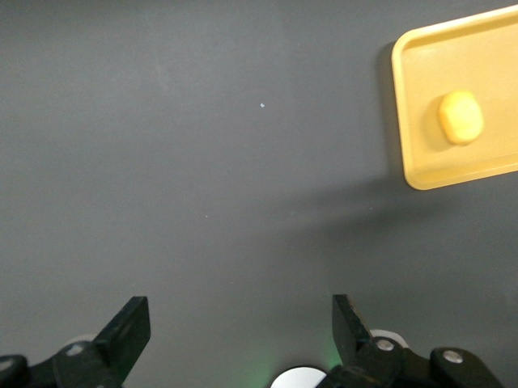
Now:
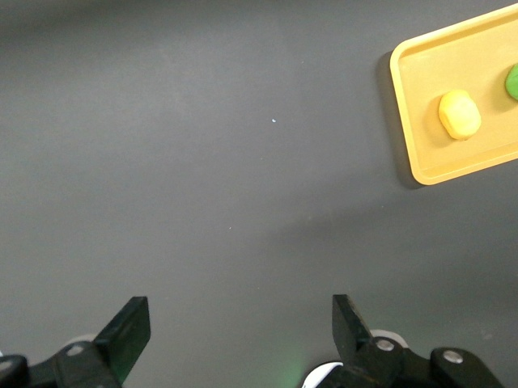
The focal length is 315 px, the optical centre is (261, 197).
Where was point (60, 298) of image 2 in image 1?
[18, 275]
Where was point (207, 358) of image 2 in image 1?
[171, 353]
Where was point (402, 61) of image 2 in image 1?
[405, 54]
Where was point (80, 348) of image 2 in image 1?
on the gripper
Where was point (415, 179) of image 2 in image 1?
[408, 182]
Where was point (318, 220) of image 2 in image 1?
[301, 217]
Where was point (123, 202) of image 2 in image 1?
[93, 178]
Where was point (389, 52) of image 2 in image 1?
[392, 42]
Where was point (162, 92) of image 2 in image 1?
[144, 63]
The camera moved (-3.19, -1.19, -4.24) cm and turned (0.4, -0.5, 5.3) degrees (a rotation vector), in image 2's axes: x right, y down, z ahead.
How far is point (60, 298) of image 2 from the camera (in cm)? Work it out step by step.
Match in image 1: (18, 275)
Lens distortion: small
With the camera's turn undone = (18, 275) rotated by (-0.4, 0.5, -5.3) degrees = (30, 299)
Parallax in x = 30 - 60 = -30 px
Pixels from centre = 30 - 261 = -231 px
Depth = (focal length * move right - pixels from centre * move ahead) / parallax = (315 * (-3.19) - (-231) * (-4.24)) / (-30) = (-1004.85 - 979.44) / (-30) = -1984.29 / (-30) = 66.1 cm
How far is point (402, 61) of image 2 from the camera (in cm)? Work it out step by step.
Match in image 1: (405, 54)
Lens distortion: small
With the camera's turn undone = (405, 54) rotated by (-0.4, 0.5, -5.3) degrees = (394, 43)
Parallax in y = 43 - 61 = -18 px
Pixels from centre = 43 - 197 = -154 px
Depth = (focal length * move down - pixels from centre * move ahead) / parallax = (315 * (-1.19) - (-154) * (-4.24)) / (-18) = (-374.85 - 652.96) / (-18) = -1027.81 / (-18) = 57.1 cm
